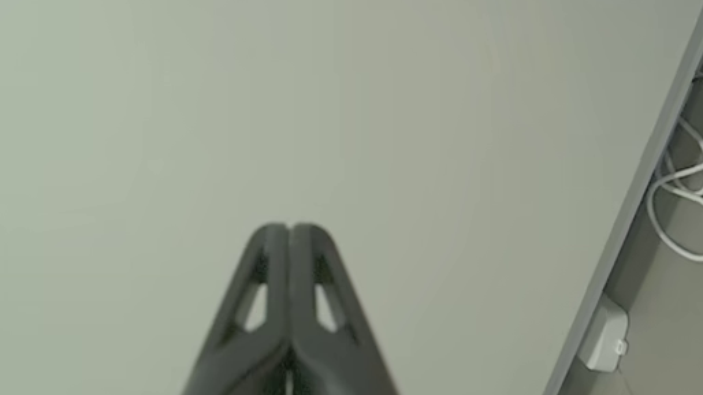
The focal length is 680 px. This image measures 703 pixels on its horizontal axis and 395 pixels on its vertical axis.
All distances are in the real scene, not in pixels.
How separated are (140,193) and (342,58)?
26.3cm

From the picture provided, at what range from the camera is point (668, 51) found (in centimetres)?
66.5

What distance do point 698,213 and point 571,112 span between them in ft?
0.592

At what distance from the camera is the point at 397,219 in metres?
0.747

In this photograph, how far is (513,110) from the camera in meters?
0.687

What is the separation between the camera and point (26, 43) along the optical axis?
619 mm

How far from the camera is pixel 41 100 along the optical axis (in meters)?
0.651

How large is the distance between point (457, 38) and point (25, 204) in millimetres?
489

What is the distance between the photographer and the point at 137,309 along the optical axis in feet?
2.596

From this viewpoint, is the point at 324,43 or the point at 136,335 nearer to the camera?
the point at 324,43

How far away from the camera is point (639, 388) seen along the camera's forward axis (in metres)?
0.807

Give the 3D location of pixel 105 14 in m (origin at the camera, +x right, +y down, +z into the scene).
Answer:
(-0.231, -0.172, 0.612)

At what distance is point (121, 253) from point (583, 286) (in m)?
0.542

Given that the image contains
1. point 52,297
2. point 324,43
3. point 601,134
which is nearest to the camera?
point 324,43

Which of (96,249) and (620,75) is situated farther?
(96,249)

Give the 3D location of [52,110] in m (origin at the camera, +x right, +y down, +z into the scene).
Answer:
(-0.304, -0.089, 0.656)

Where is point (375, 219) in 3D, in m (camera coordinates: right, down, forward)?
(0.025, 0.025, 0.745)

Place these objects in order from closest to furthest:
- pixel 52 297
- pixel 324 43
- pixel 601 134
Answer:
pixel 324 43 → pixel 601 134 → pixel 52 297

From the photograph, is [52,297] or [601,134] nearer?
[601,134]

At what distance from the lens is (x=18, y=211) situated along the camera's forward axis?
0.713 metres

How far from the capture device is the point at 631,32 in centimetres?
65.3

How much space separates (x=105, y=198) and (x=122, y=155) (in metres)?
0.059

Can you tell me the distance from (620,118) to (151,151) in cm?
48.1
